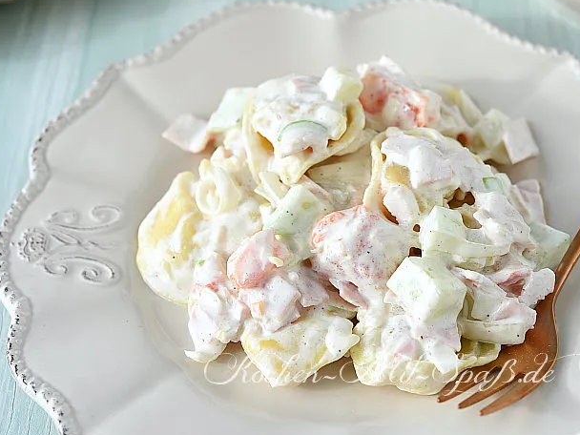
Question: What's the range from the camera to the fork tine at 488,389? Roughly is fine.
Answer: 59cm.

